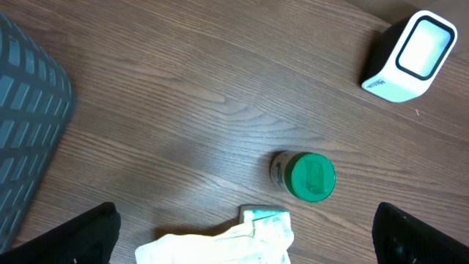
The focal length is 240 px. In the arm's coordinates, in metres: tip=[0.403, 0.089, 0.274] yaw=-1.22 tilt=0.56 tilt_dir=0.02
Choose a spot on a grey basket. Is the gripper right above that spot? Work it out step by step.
Grey basket: at (38, 98)
Going straight down, the gripper lands at: (197, 166)
Gap right in the picture ≈ -0.160 m
Gap up in the picture ≈ 0.074 m
Picture right, in the arm's axes = (cos(yaw), sin(yaw)) = (cos(-1.22), sin(-1.22)) = (0.344, -0.939)
Picture up, in the arm's axes = (-sin(yaw), cos(yaw)) = (0.939, 0.344)
Move = gap right × picture right + gap up × picture up = -0.160 × (0.344, -0.939) + 0.074 × (0.939, 0.344) = (0.014, 0.176) m
New position = tip + move = (0.403, 0.089) + (0.014, 0.176) = (0.417, 0.265) m
Length of the move = √(0.014² + 0.176²) = 0.177 m
Lined up (within 0.02 m)? 0.177 ≥ 0.02, so no
